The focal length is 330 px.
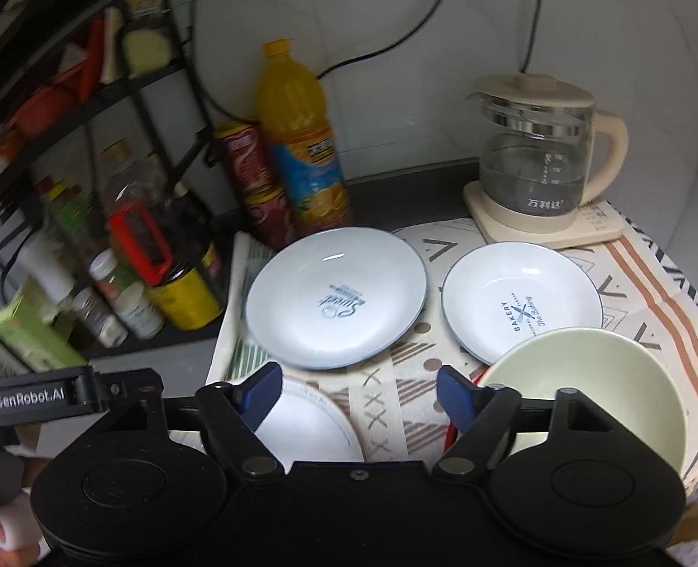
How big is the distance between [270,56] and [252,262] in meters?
0.260

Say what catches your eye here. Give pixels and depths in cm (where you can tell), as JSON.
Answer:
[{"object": "glass kettle", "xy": [538, 158]}, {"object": "white rimmed plate", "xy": [304, 428], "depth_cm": 28.2}, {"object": "pale green bowl", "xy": [588, 387]}, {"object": "patterned cloth", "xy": [637, 279], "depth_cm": 31.7}, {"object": "pale blue plate", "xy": [336, 297], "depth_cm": 40.3}, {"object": "orange juice bottle", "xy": [304, 140], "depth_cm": 36.7}]

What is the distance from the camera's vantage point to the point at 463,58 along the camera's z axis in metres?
0.382

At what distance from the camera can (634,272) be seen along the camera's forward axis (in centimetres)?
32.7

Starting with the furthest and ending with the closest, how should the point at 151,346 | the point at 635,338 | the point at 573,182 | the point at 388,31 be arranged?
1. the point at 151,346
2. the point at 388,31
3. the point at 573,182
4. the point at 635,338

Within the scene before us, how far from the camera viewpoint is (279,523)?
0.042 meters

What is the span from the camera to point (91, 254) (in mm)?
363

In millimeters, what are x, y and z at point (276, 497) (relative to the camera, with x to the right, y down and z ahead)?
(-13, 37, 48)

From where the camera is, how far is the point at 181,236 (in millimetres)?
296

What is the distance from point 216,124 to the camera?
40.0 centimetres

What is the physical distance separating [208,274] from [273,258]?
0.103 metres

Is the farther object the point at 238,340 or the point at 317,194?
the point at 317,194

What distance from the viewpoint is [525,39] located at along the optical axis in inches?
13.86

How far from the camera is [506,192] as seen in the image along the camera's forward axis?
0.366 m

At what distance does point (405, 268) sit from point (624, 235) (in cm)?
34.8

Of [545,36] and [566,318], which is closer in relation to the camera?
[566,318]

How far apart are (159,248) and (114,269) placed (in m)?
0.100

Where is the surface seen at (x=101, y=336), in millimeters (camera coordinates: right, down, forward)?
(-372, 78, 398)
